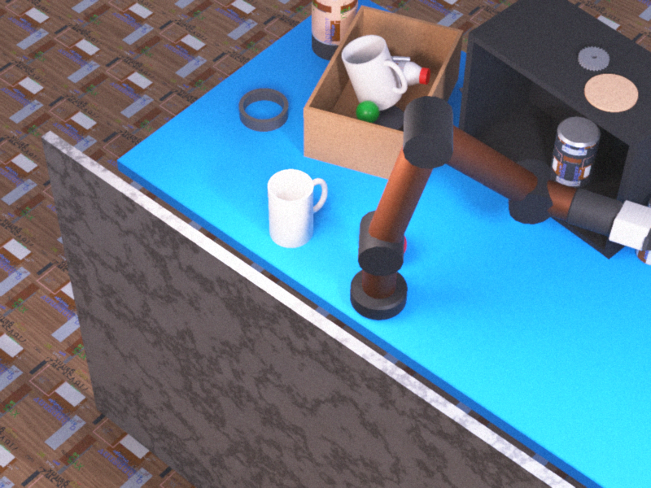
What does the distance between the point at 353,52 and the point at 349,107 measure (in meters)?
0.118

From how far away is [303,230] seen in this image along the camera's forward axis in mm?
2395

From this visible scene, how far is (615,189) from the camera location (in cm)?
249.7

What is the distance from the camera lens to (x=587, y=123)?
2.450 meters

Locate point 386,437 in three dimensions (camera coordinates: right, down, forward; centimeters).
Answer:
(9.4, 29.8, 217.3)

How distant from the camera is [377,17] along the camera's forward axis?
104.54 inches

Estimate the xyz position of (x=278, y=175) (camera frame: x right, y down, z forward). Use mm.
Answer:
(-79, -116, 2379)

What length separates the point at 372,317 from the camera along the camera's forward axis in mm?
2310

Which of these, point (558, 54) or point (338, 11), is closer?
point (558, 54)

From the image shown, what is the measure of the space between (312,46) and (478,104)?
0.400 metres

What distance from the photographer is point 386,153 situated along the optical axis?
248.0 cm

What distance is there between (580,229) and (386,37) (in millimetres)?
550

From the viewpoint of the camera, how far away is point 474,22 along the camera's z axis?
12.485 ft

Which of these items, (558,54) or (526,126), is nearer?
(558,54)

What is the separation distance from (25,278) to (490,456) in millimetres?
1536

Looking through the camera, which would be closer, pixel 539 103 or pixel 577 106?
pixel 577 106

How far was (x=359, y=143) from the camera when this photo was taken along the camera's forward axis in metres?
2.487
